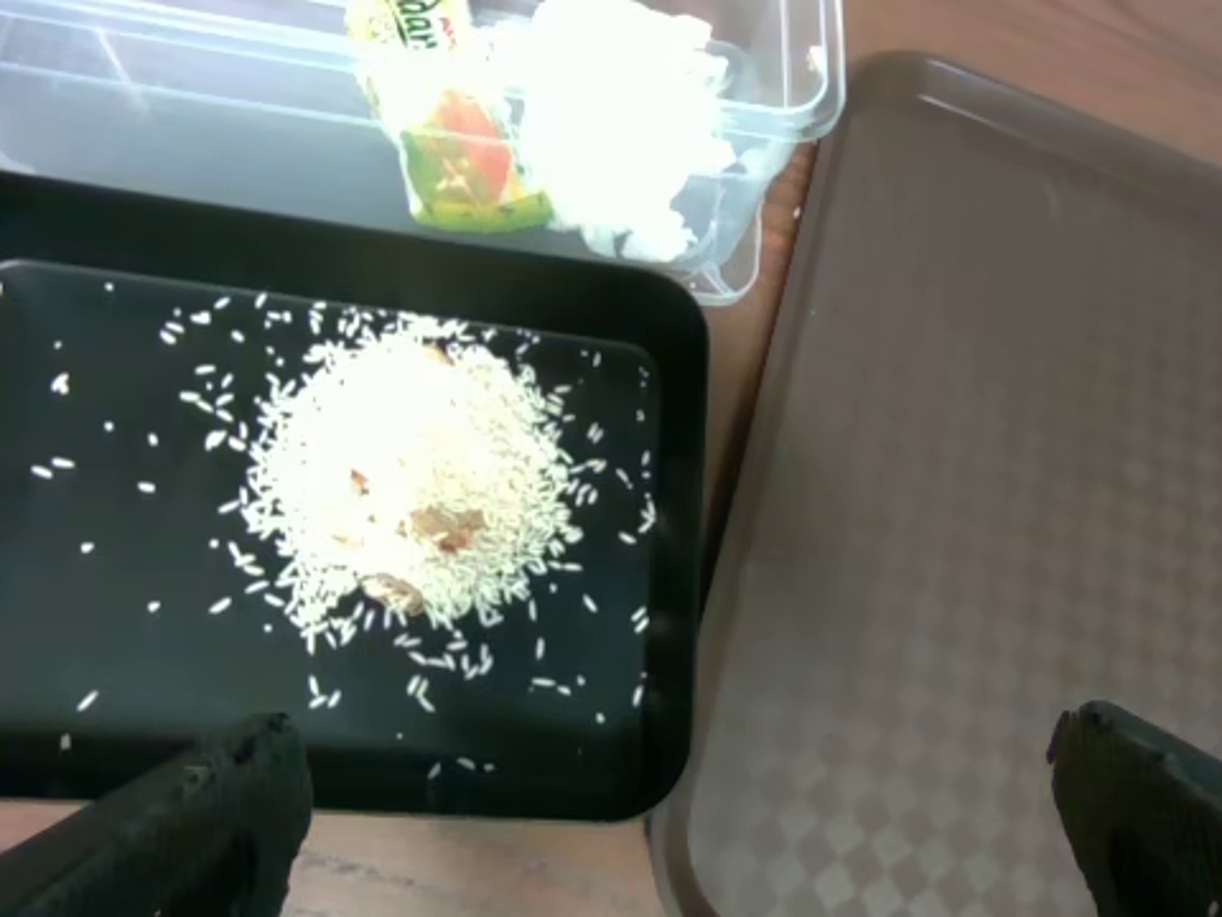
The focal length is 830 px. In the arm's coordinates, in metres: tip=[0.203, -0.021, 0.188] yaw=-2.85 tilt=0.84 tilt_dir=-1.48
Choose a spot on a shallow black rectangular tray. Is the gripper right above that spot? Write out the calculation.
Shallow black rectangular tray: pixel (3, 625)
Spot straight below the gripper: (540, 765)
Gap right in the image ≈ -0.170 m
Gap up in the image ≈ 0.039 m
Image right, in the arm's axes = (cos(yaw), sin(yaw)) = (cos(-2.85), sin(-2.85)) = (-0.958, -0.287)
Image up, in the arm's axes = (-sin(yaw), cos(yaw)) = (0.287, -0.958)
Move = gap right × image right + gap up × image up = -0.170 × (-0.958, -0.287) + 0.039 × (0.287, -0.958) = (0.174, 0.011) m
New position = tip + move = (0.203, -0.021) + (0.174, 0.011) = (0.377, -0.010) m
Length of the move = √(0.174² + 0.011²) = 0.174 m
Lined up (within 0.02 m)? 0.174 ≥ 0.02, so no
